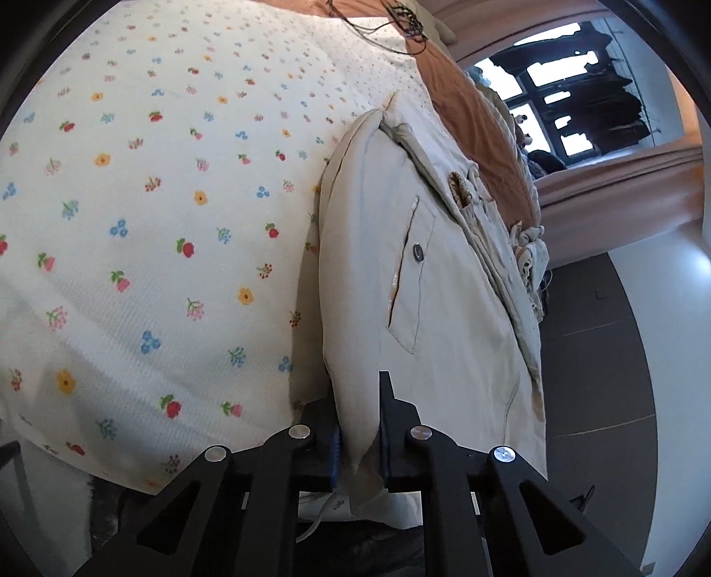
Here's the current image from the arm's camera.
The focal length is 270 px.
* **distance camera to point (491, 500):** 5.1 centimeters
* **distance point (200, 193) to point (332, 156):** 9.6 centimeters
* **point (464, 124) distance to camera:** 66.9 centimeters
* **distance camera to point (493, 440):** 25.5 centimeters
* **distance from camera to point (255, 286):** 10.3 centimeters
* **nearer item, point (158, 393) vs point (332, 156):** point (158, 393)
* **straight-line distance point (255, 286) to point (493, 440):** 29.2 centimeters
